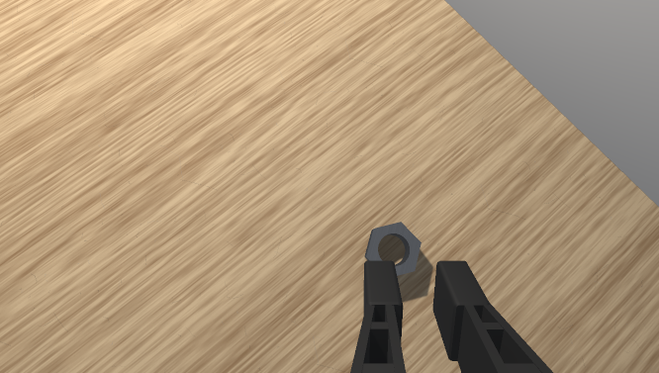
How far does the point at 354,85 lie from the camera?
0.258 m

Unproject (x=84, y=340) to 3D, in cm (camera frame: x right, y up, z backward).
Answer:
(-15.4, -9.7, -22.9)

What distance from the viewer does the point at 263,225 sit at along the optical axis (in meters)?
0.239

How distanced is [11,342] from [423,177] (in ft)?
0.945

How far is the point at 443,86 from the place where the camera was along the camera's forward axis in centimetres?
25.5

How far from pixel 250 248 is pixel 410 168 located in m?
0.126

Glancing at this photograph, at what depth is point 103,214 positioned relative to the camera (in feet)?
0.804

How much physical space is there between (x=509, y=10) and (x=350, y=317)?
0.662 meters

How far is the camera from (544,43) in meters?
0.592

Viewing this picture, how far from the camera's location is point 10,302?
0.236m

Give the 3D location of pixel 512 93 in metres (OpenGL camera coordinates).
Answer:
(0.144, 0.073, -0.252)

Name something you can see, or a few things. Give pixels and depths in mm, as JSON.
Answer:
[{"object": "nut", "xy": [407, 241], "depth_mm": 217}]

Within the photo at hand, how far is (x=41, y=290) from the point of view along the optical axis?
0.236 metres

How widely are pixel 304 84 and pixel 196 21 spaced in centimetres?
10.4

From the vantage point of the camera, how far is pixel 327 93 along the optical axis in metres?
0.257
